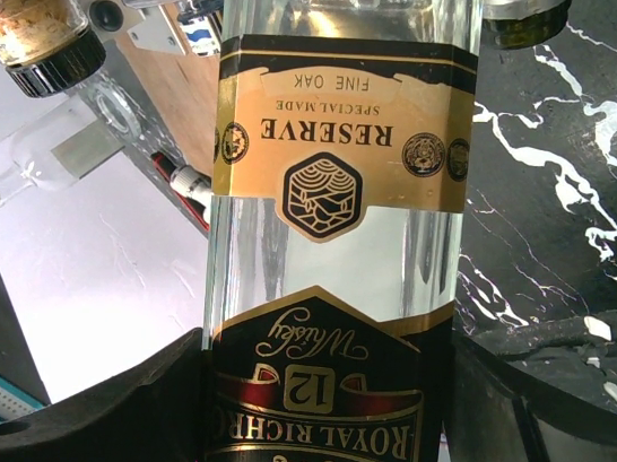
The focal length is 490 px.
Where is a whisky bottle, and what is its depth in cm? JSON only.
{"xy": [349, 69], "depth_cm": 10.8}
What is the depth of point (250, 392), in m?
0.12
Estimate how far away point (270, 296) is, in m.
0.11
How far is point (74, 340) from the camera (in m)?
0.87
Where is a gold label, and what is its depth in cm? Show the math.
Location: (346, 112)
Edges: (216, 133), (468, 147)
Apparent size = √((468 - 216)² + (147 - 133)²) = 252 px
Real size ≈ 5.9 cm
Distance = focal length × real size / apparent size = 490 × 5.9 / 252 = 11.5 cm
